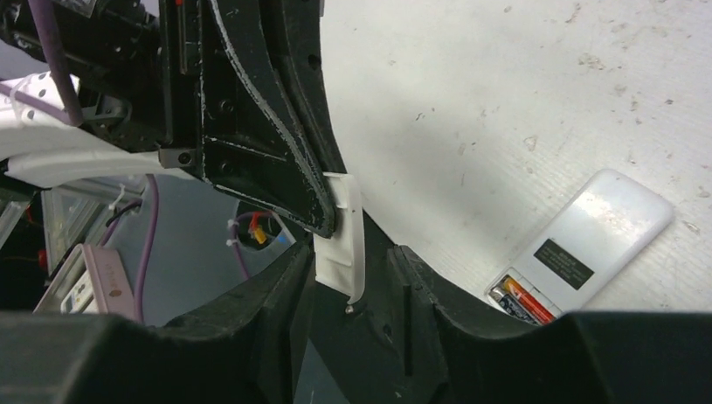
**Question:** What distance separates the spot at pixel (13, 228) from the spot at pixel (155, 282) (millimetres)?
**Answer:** About 807 millimetres apart.

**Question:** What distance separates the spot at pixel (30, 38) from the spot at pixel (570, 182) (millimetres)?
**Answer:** About 356 millimetres apart.

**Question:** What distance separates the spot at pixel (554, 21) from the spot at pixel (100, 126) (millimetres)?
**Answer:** About 382 millimetres apart.

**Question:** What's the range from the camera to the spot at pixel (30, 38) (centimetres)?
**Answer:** I'd estimate 19.3 centimetres.

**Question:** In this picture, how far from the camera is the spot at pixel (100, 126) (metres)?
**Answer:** I'd say 0.274 metres.

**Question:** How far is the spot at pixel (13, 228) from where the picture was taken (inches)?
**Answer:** The spot at pixel (13, 228) sits about 41.4 inches away.

